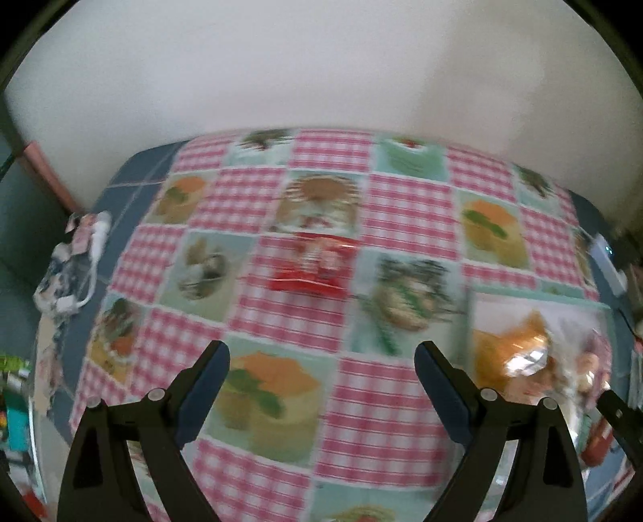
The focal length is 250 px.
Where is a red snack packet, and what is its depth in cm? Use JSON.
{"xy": [318, 263], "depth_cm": 23.0}
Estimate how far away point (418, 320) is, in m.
0.217
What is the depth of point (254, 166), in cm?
36.1
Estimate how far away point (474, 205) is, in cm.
29.0
